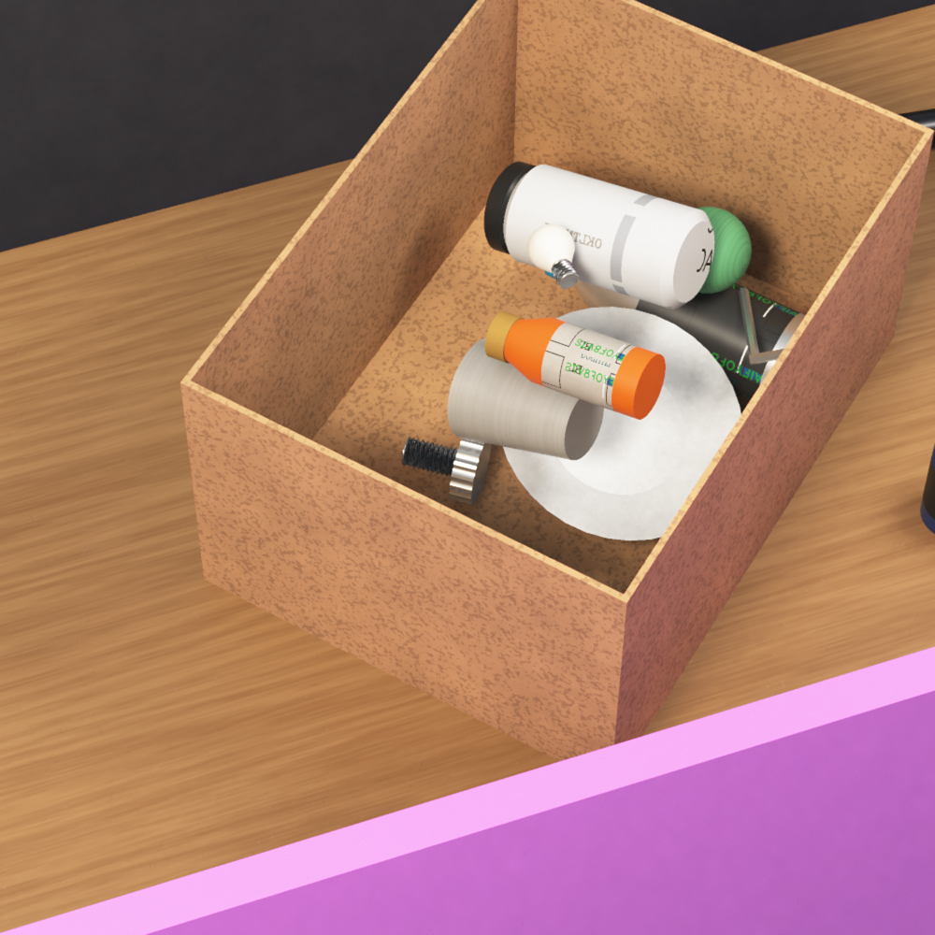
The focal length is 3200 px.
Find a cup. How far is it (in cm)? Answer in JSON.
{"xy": [518, 409], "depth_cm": 198.9}
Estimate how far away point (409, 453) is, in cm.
208.3
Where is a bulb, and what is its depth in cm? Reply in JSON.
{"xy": [553, 253], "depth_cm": 201.8}
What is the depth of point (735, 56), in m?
2.04
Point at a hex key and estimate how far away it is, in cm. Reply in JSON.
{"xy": [751, 332], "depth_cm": 208.0}
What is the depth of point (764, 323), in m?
2.10
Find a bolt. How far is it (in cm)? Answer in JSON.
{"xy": [452, 464], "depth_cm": 208.1}
